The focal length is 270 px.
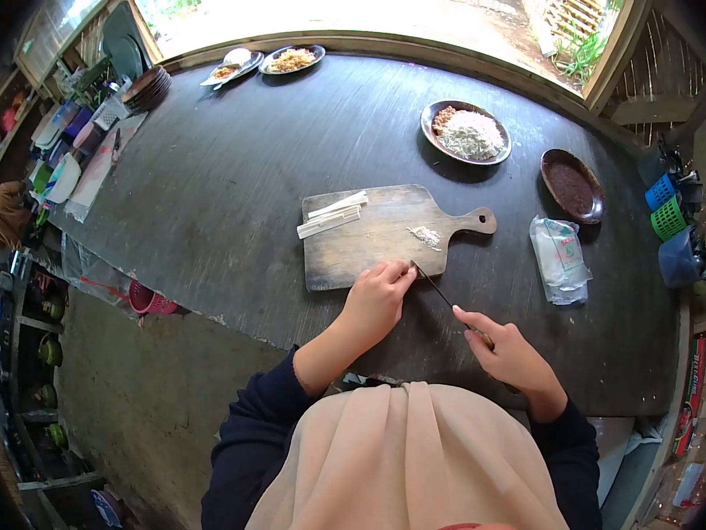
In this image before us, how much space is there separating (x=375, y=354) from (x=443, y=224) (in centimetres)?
22.7

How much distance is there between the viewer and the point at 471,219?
1.358ft

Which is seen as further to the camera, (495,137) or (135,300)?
(135,300)

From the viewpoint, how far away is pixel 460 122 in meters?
0.454

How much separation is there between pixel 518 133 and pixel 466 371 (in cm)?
53.1

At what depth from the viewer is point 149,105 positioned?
618 millimetres

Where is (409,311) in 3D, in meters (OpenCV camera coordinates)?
(0.083, 0.069, 0.390)

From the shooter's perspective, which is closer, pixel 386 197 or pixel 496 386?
pixel 496 386

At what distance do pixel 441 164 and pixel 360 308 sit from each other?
31.9 centimetres

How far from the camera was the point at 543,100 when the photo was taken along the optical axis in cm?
50.7

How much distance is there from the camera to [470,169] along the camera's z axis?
1.481 ft

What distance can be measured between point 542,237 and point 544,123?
379 millimetres

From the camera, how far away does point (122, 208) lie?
512 mm

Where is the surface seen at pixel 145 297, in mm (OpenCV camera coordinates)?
(-1200, 171, 1215)

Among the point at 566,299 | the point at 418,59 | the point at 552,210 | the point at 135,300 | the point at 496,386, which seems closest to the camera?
the point at 496,386

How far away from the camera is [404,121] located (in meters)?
0.510

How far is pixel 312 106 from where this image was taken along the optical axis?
543mm

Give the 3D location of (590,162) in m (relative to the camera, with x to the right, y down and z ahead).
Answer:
(0.624, -0.281, 0.467)

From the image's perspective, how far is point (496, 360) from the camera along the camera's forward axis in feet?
0.933

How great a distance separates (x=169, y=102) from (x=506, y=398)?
1.212m

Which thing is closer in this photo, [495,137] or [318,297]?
[318,297]

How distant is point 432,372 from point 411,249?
187 millimetres

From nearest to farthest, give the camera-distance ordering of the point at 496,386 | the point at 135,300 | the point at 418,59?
1. the point at 496,386
2. the point at 418,59
3. the point at 135,300
